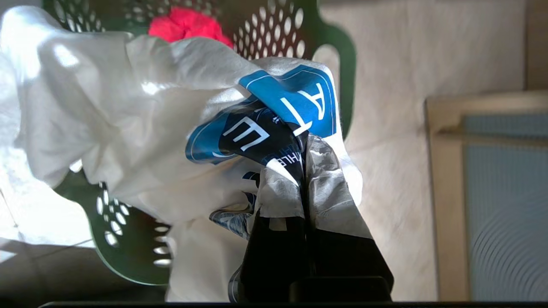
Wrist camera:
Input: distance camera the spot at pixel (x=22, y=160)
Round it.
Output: It's 49 cm away.
